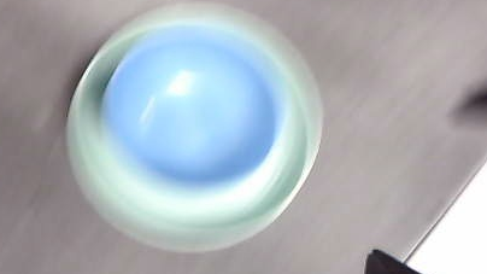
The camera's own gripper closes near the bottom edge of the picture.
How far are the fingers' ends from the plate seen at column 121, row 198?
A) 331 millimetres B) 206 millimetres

A

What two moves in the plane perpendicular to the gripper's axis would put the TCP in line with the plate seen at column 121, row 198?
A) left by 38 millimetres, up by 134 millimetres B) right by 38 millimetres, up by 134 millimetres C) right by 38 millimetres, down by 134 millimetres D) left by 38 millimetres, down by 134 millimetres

D

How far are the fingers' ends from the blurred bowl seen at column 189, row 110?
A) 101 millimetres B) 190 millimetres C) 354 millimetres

C

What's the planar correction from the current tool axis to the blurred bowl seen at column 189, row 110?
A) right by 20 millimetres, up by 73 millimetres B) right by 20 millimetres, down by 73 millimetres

B

